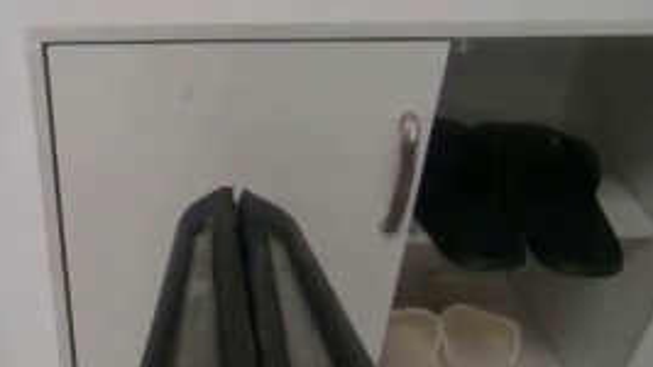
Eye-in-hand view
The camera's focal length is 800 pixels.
- is the spot at pixel 500,348 closer than 40in to the camera
(Y/N)
- Y
- Is the spot at pixel 59,321 set back farther from the camera than the spot at pixel 531,106? (Y/N)
- N
- Check whether the distance from the camera to the spot at pixel 25,143 exceeds 60in. (Y/N)
- N
- From where the camera sits, does the spot at pixel 404,84 lie nearer than the spot at pixel 593,204? (Y/N)
- Y
- Let me know the depth of the spot at pixel 348,179.
- Somewhere near 19.9in.
